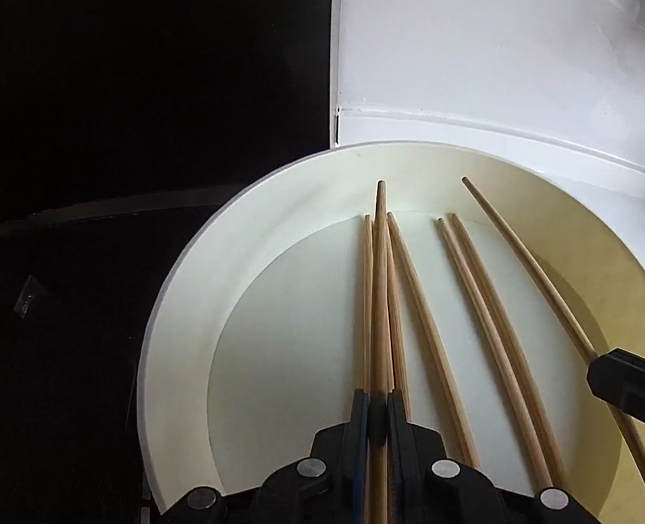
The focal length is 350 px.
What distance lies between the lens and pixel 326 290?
218 mm

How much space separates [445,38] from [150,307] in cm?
33.1

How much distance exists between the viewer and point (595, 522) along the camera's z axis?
41mm

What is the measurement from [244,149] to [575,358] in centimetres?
29.1

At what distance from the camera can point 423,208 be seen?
0.826 feet

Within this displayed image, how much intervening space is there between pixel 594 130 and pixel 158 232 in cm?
46.2

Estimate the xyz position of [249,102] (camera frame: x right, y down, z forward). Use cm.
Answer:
(-5.7, -12.0, 24.2)

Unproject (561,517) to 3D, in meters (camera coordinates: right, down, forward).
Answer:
(0.049, 0.053, 0.046)

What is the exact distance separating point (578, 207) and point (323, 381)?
200mm

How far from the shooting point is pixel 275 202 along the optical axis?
0.692ft

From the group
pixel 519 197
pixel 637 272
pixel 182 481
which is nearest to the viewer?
pixel 182 481

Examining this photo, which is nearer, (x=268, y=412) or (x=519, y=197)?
(x=268, y=412)

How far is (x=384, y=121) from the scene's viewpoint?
0.328 metres

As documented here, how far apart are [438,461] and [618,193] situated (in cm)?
45.2

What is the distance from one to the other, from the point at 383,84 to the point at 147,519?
0.393 meters

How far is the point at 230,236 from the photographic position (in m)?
0.195

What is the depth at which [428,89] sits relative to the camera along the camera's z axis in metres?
0.303

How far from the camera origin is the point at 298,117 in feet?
0.828

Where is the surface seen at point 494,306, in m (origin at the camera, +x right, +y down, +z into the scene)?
(0.109, 0.026, 0.204)

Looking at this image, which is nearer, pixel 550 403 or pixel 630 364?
pixel 630 364

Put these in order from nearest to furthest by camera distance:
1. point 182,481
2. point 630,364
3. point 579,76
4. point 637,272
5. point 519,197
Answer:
point 630,364
point 182,481
point 637,272
point 519,197
point 579,76

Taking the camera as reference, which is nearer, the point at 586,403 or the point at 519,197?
the point at 586,403

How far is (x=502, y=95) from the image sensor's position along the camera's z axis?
0.957 feet
